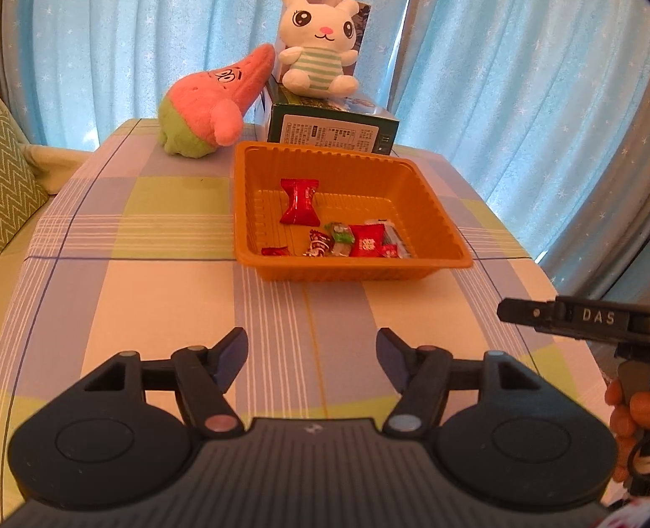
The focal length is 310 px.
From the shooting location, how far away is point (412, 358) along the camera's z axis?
0.323 feet

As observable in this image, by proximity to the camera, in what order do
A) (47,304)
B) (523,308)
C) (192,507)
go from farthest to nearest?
(47,304)
(523,308)
(192,507)

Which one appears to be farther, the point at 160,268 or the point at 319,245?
the point at 319,245

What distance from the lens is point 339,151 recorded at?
0.427m

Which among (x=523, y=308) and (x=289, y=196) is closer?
(x=523, y=308)

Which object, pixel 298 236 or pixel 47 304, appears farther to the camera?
pixel 298 236

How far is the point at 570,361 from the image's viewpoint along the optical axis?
0.346 m

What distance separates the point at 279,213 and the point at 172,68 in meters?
0.585

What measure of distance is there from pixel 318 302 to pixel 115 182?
0.352 m

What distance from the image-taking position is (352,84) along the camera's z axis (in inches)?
16.06

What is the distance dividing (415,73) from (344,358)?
2.410 feet

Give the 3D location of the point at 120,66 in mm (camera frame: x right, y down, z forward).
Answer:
(-587, -571, 624)

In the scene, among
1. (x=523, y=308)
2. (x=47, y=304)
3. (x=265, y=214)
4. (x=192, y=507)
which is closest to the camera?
(x=192, y=507)

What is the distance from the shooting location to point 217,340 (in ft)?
0.890

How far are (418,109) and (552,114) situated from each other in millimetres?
438

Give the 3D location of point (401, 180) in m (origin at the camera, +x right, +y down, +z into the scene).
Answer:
(0.120, -0.129, 0.465)

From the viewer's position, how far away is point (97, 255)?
294 millimetres

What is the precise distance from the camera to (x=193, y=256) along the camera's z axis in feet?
1.091

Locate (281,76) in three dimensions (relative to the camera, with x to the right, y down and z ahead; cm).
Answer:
(-6.7, -29.7, 43.0)

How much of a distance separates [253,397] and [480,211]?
551 millimetres

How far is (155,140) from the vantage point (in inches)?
19.46

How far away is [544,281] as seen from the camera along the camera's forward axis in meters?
0.469

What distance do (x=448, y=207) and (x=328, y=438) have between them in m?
0.566
